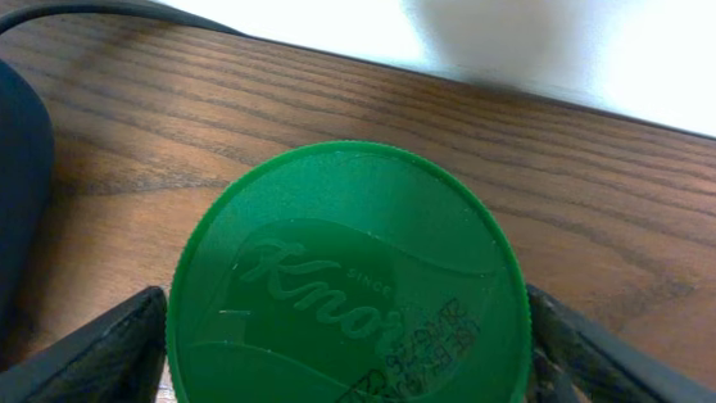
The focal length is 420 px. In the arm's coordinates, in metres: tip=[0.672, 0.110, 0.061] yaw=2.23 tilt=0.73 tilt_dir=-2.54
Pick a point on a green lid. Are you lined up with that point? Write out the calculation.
Green lid: at (349, 261)
Going straight down, the gripper lands at: (331, 323)
Error right in the image ≈ 0.002 m
Error up in the image ≈ 0.012 m
Image right, in the arm's axes = (cos(yaw), sin(yaw)) = (cos(2.23), sin(2.23)) = (-0.612, 0.790)
Image up, in the arm's axes = (-sin(yaw), cos(yaw)) = (-0.790, -0.612)
Move = error right × image right + error up × image up = 0.002 × (-0.612, 0.790) + 0.012 × (-0.790, -0.612) = (-0.011, -0.006) m
Target = tip + move = (0.672, 0.110) + (-0.011, -0.006) = (0.661, 0.104) m
Distance to move = √((-0.011)² + (-0.006)²) = 0.013 m
Lined up (within 0.02 m)? 0.013 < 0.02, so yes
